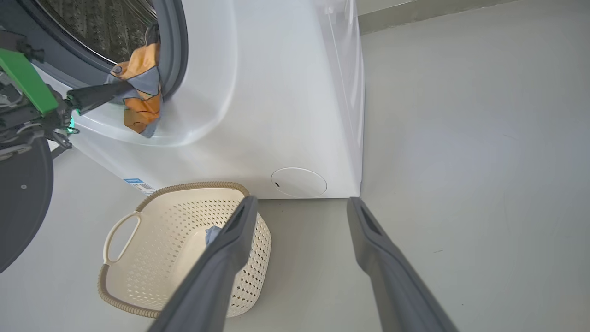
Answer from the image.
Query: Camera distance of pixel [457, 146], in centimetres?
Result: 45.0
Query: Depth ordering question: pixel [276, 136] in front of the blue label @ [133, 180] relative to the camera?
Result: Yes.
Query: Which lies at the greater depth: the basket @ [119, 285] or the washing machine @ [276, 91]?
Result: basket
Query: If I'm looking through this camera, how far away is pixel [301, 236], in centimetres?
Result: 44.9
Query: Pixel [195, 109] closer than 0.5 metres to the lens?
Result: Yes.
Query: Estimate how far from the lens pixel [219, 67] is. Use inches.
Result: 10.8
